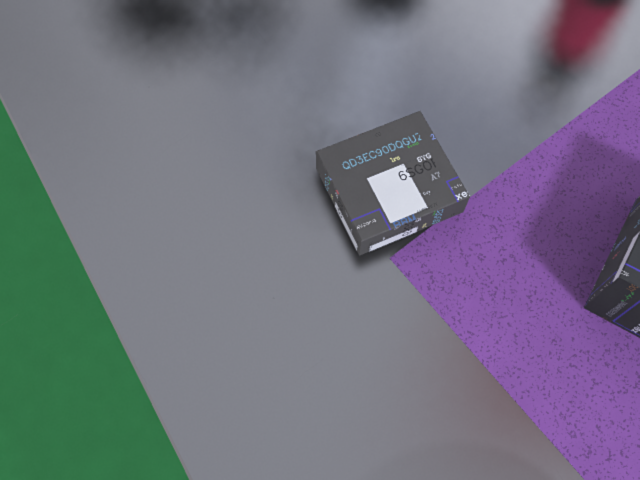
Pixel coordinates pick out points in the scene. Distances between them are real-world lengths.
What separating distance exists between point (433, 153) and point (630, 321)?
171mm

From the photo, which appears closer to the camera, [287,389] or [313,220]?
[287,389]

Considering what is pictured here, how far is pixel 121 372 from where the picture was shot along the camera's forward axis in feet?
3.931

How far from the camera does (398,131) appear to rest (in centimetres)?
52.0

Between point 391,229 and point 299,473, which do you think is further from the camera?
point 391,229

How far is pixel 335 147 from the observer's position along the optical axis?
1.690 feet

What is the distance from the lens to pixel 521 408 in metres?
0.474

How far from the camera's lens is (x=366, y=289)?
50.4cm

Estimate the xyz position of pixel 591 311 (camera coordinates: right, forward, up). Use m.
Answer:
(0.183, 0.496, -0.048)

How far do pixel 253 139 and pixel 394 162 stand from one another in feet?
0.363

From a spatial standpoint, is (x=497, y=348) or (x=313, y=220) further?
(x=313, y=220)

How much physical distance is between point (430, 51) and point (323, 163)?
0.146 m

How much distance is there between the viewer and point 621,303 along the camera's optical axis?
18.29 inches

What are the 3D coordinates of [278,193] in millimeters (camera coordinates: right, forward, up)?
(-30, 532, 34)

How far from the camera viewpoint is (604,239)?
51.8 centimetres

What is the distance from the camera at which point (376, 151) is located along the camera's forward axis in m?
0.514

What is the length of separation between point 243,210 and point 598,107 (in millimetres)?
281
